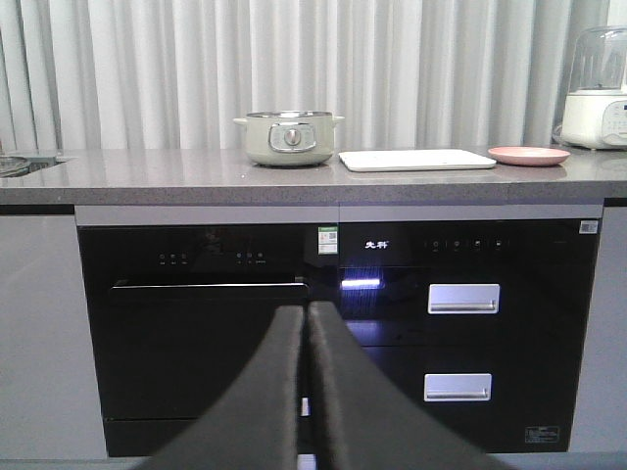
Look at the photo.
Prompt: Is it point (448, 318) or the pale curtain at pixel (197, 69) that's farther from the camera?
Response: pale curtain at pixel (197, 69)

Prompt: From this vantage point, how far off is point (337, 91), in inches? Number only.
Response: 65.4

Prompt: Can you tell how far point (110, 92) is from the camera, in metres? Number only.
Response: 1.657

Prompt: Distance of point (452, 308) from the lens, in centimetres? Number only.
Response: 115.7

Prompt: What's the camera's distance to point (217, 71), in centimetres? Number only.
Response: 163.5

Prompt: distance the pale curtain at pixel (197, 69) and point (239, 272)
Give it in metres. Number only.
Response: 0.878

